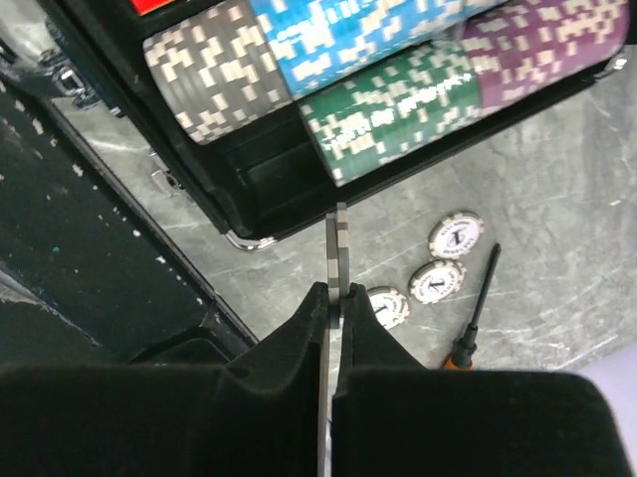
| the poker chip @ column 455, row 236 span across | 1.5 in |
